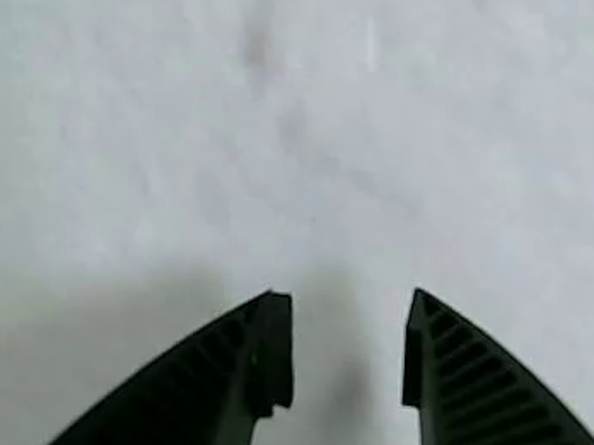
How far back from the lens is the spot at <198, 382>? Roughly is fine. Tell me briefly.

It's about 11 cm away.

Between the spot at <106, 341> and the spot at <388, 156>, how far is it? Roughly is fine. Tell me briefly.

6 cm or so.

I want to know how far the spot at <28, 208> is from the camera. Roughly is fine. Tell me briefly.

Roughly 15 cm.

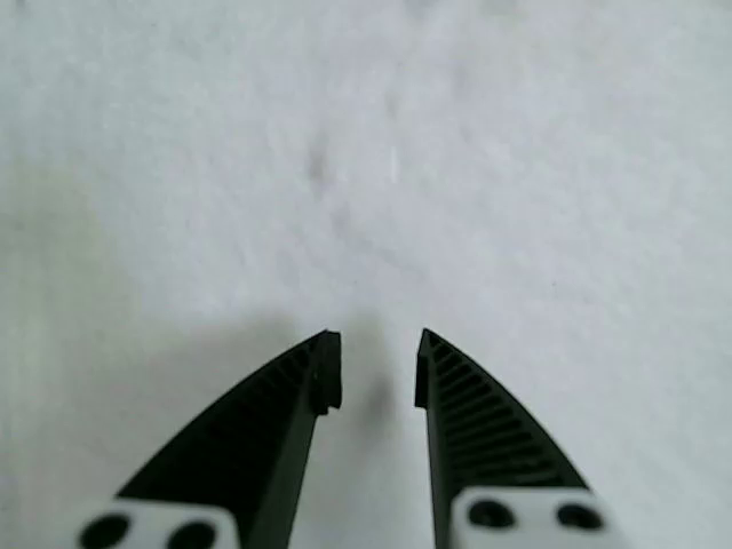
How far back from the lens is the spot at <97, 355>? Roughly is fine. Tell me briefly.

It's about 15 cm away.

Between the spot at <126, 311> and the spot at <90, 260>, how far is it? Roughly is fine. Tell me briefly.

2 cm or so.

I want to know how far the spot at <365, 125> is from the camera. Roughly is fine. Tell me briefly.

Roughly 15 cm.

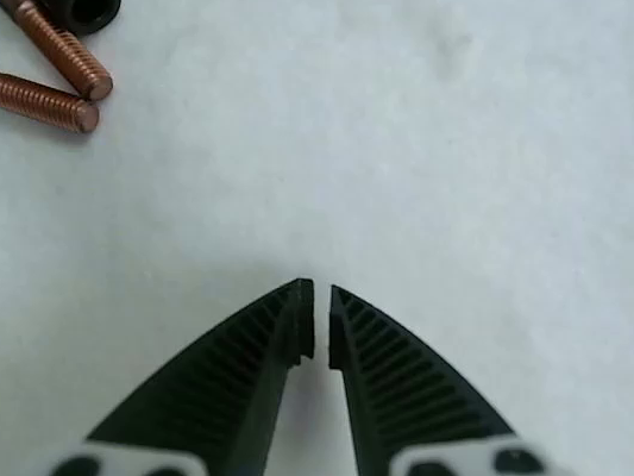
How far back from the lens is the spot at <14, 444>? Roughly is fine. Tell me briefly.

It's about 16 cm away.

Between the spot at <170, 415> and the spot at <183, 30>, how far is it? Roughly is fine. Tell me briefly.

14 cm or so.

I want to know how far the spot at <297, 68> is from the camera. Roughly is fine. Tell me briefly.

Roughly 18 cm.

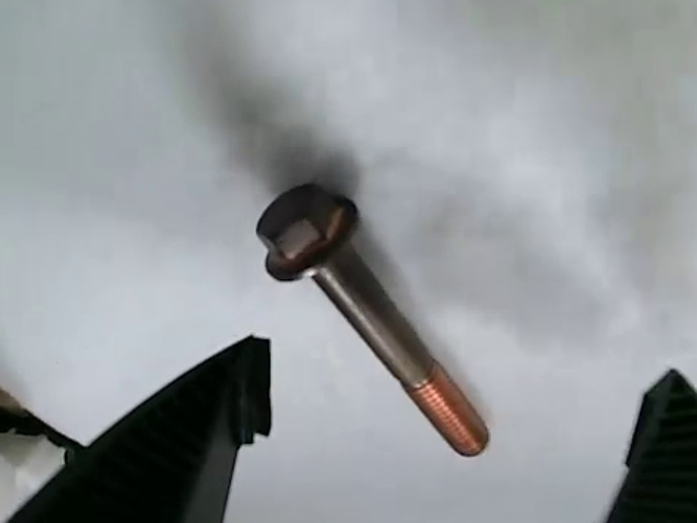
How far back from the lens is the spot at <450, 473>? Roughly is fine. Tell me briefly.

It's about 18 cm away.

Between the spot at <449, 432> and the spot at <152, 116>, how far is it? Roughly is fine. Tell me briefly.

10 cm or so.

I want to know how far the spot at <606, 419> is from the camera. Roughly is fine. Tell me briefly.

Roughly 15 cm.

